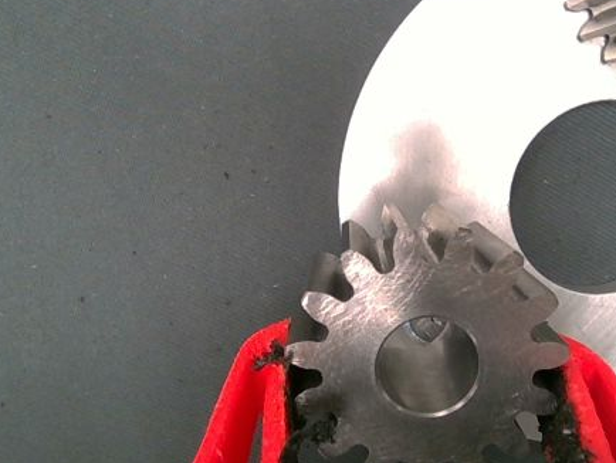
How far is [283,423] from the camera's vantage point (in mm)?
74

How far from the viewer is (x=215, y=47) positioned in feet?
0.46

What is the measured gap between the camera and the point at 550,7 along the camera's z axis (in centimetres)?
13.0

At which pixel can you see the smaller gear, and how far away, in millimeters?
(427, 361), 92 millimeters

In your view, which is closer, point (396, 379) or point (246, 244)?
point (396, 379)

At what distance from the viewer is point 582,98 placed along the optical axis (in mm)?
134

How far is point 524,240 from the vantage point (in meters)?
0.15

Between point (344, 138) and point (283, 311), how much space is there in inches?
1.96

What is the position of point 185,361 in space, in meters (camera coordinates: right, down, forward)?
(-0.034, 0.036, 0.159)

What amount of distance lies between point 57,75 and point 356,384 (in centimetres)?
11.3

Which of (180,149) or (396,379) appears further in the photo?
(180,149)

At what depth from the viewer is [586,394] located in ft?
0.24

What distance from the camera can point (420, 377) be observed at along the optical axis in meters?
0.09

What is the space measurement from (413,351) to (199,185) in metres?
0.08

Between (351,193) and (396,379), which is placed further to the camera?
(351,193)

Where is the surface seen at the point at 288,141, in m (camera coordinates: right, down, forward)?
(-0.005, -0.023, 0.145)

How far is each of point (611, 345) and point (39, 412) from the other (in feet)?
0.53

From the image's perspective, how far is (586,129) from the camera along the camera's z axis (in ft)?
0.47
